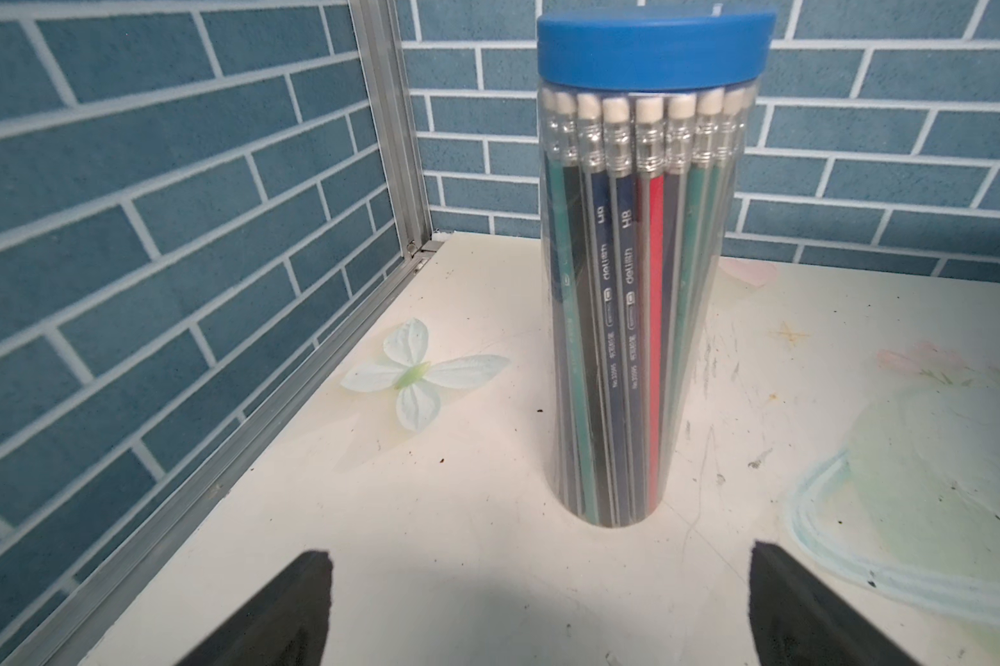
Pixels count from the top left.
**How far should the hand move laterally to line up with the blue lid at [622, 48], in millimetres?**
For the blue lid at [622, 48]: 20 millimetres right.

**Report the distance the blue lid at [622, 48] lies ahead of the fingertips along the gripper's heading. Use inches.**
Around 2.3 inches to go.

